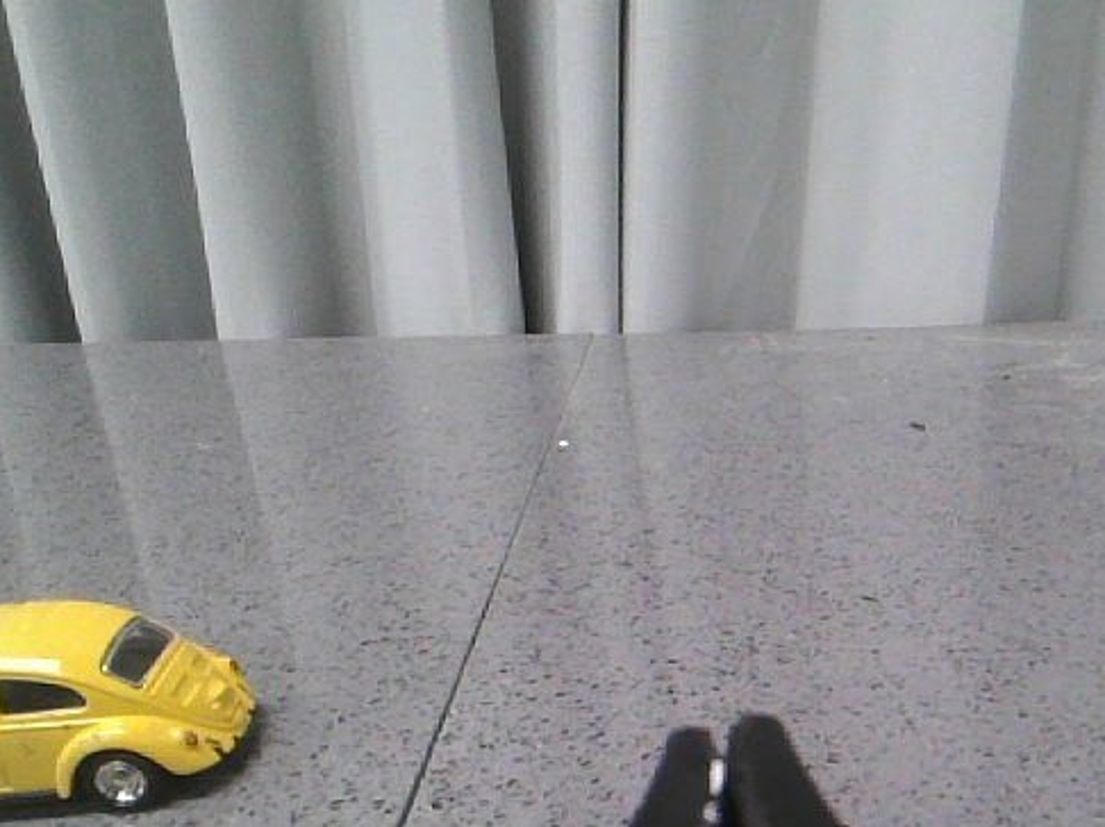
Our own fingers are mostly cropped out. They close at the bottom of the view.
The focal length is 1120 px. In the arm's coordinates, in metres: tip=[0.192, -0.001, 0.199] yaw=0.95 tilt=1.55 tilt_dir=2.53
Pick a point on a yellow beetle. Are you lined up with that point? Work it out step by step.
Yellow beetle: at (110, 703)
Spot straight below the gripper: below the image
Error right in the image ≈ -0.150 m
Error up in the image ≈ 0.129 m
Image right, in the arm's axes = (cos(yaw), sin(yaw)) = (cos(0.95), sin(0.95)) = (0.582, 0.813)
Image up, in the arm's axes = (-sin(yaw), cos(yaw)) = (-0.813, 0.582)
Move = error right × image right + error up × image up = -0.150 × (0.582, 0.813) + 0.129 × (-0.813, 0.582) = (-0.192, -0.047) m
Target = tip + move = (0.192, -0.001) + (-0.192, -0.047) = (0.000, -0.048) m
Distance to move = √((-0.192)² + (-0.047)²) = 0.198 m
Lined up (within 0.02 m)? 0.198 ≥ 0.02, so no
